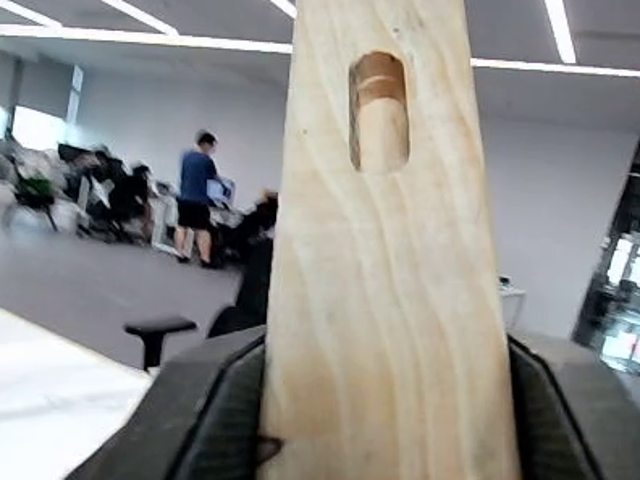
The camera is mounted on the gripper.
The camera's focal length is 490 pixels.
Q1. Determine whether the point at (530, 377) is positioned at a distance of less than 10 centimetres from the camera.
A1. Yes.

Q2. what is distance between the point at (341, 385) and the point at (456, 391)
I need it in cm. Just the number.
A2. 1.8

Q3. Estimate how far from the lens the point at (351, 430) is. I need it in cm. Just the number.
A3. 7.2

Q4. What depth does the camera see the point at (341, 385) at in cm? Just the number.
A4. 7.6

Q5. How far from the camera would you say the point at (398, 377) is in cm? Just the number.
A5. 7.5

